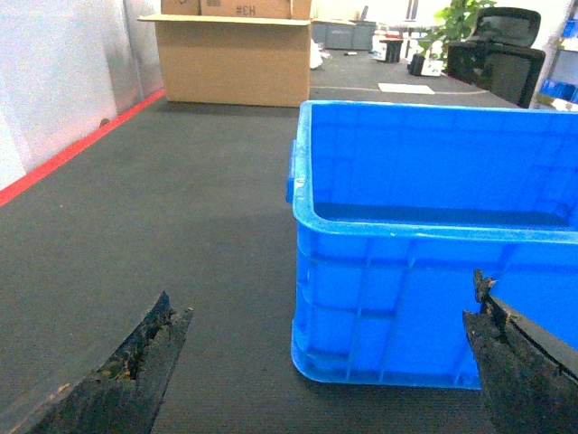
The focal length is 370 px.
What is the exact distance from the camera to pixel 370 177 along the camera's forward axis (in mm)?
547

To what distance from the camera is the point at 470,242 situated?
0.226 m

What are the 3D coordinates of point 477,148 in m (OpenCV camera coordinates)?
(0.256, -0.109, 0.518)

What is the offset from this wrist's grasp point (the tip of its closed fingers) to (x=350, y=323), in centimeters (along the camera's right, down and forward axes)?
(3.2, 5.2, 17.7)

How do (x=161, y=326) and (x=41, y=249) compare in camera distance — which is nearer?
(x=161, y=326)

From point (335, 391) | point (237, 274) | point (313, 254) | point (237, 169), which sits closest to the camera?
point (313, 254)

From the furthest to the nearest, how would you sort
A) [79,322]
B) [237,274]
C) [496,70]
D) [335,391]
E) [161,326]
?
[496,70] > [237,274] > [79,322] > [335,391] > [161,326]

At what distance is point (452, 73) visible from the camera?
6.142ft

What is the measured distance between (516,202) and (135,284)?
1.811ft

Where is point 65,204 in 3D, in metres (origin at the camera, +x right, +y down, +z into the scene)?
(-0.375, -0.033, 0.588)

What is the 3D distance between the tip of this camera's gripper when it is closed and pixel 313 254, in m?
0.144

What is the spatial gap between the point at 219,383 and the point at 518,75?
5.894 feet

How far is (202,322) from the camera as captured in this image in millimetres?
376

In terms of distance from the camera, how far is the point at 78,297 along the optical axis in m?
0.405

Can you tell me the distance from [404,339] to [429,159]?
327 mm

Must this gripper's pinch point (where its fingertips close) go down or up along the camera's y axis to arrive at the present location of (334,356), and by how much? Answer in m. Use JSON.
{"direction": "down", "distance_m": 0.085}

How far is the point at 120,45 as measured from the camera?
3.385ft

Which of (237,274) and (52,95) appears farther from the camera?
(52,95)

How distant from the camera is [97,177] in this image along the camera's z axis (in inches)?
26.61

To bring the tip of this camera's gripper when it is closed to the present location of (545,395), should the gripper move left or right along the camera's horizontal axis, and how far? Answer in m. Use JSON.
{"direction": "right", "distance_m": 0.042}

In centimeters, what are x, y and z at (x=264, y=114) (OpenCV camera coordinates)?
(-9.7, -32.7, 107.4)

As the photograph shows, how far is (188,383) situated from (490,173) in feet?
1.602

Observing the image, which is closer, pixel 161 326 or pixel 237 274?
pixel 161 326

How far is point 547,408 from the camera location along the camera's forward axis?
74mm

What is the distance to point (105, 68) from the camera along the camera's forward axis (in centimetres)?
96.2

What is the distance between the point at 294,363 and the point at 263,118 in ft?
2.690

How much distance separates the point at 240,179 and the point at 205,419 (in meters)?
0.461
